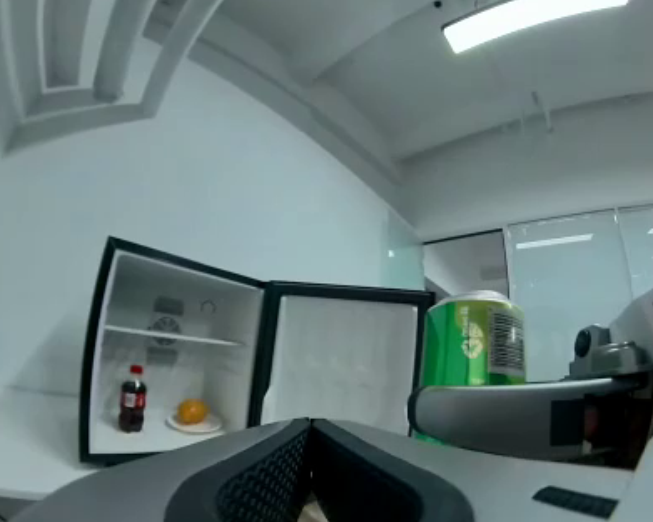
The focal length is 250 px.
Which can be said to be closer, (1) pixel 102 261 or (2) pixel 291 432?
(2) pixel 291 432

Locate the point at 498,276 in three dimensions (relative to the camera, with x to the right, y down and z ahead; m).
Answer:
(1.764, 0.116, 2.332)

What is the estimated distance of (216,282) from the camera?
600 millimetres

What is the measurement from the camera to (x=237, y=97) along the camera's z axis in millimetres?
1365

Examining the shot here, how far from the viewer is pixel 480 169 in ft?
8.214

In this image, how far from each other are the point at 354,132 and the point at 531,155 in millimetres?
1841

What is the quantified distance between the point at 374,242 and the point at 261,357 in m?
1.723

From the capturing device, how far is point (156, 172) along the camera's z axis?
3.125 feet

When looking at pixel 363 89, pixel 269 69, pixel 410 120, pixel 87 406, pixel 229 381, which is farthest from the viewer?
pixel 410 120

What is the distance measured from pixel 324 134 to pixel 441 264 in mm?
1851

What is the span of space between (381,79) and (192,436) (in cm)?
284.5

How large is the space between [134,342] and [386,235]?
2130 mm

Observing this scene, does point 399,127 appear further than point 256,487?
Yes

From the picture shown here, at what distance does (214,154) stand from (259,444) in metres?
1.380

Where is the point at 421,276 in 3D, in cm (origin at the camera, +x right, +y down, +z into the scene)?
(108.7, 15.8, 279.6)

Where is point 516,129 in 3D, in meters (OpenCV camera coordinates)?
(2.069, -1.487, 2.299)

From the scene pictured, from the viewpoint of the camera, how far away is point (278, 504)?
0.063m

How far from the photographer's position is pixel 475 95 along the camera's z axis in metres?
2.114

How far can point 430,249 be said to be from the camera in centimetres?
286.3

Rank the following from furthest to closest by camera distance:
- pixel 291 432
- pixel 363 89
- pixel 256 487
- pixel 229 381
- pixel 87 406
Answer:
pixel 363 89 → pixel 229 381 → pixel 87 406 → pixel 291 432 → pixel 256 487

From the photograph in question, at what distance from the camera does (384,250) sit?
7.372ft

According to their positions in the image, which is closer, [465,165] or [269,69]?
[269,69]

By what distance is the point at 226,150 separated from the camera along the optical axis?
123.5cm
